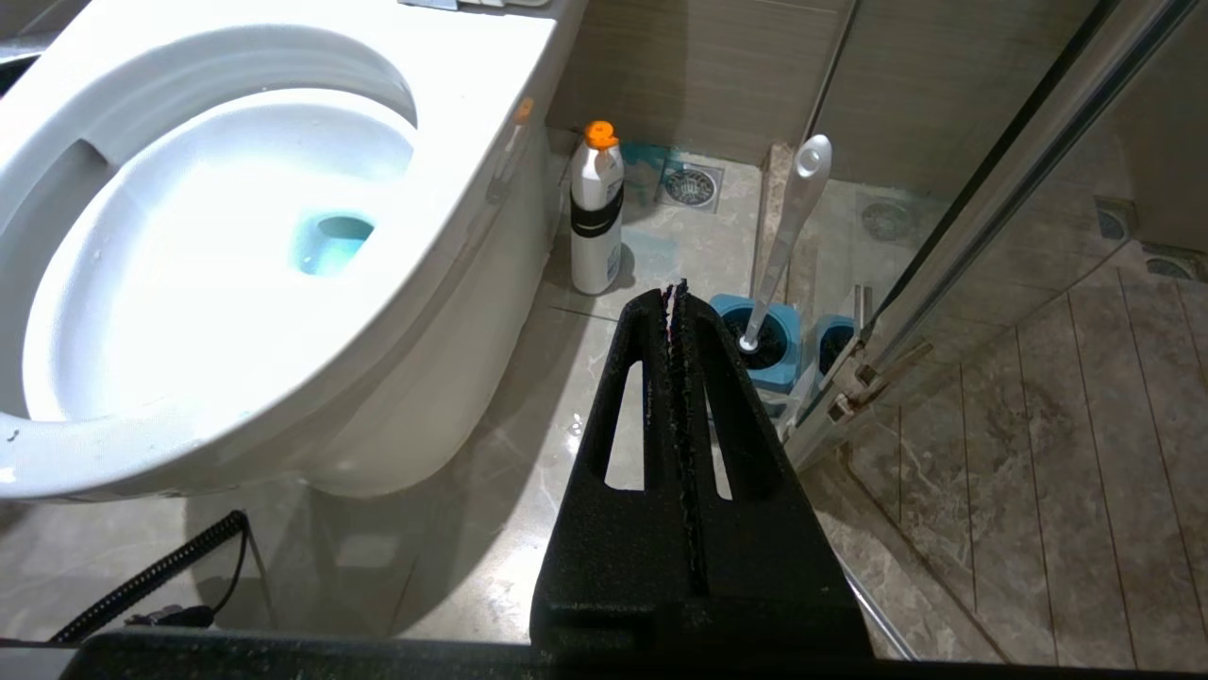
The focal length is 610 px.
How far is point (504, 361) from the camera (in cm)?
79.4
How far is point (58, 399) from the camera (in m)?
0.417
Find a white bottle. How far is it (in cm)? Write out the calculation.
Location: (597, 166)
Endpoints: (571, 207), (620, 207)
Span in the image = 620 − 571 = 49 px
Actual span ≈ 6.0 cm
Distance from the camera = focal length × actual span / span in the image = 610 × 6.0 / 49 = 74.7 cm
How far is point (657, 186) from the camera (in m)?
0.975
